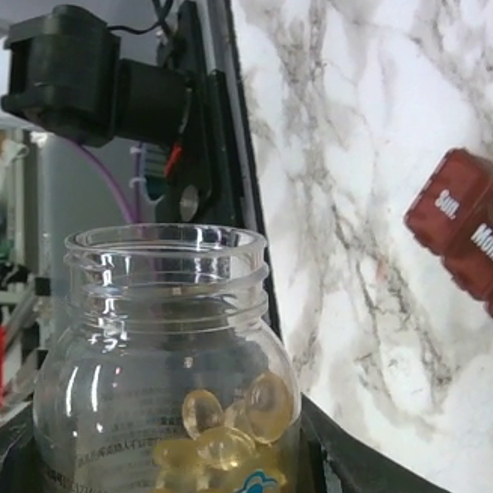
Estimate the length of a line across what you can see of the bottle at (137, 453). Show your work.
True size ≈ 4.4 cm
Edges: (42, 453), (296, 453)
Size in pixels = 296 − 42 = 254 px
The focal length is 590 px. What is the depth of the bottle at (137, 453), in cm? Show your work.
Depth = focal length × true size / size in pixels = 590 × 4.4 / 254 = 10.2 cm
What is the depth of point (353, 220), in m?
0.32
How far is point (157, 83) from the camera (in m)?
0.47
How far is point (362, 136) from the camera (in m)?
0.32
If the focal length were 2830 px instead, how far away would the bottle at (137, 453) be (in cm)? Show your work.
Depth = focal length × true size / size in pixels = 2830 × 4.4 / 254 = 49.0 cm
